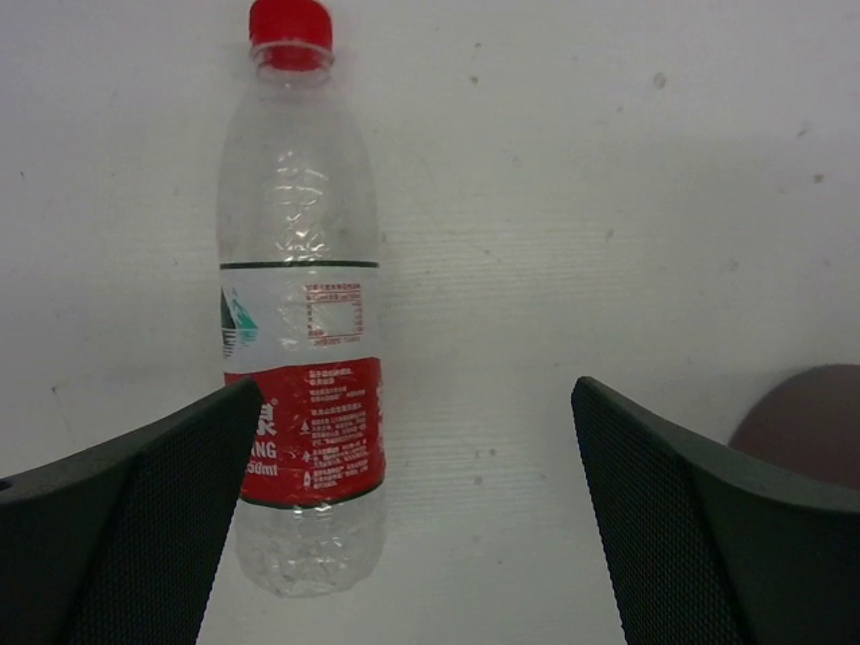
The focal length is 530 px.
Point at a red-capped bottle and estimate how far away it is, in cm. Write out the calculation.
Pixel: (297, 202)
Opposite edges: (221, 300), (378, 295)
Apparent span = sqrt((378 - 221)^2 + (300 - 295)^2) = 157 px
Physical span ≈ 5.8 cm
Distance from the camera = focal length * physical span / apparent span = 530 * 5.8 / 157 = 19.6 cm
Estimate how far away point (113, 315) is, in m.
0.230
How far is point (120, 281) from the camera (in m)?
0.230
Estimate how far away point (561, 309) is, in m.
0.266
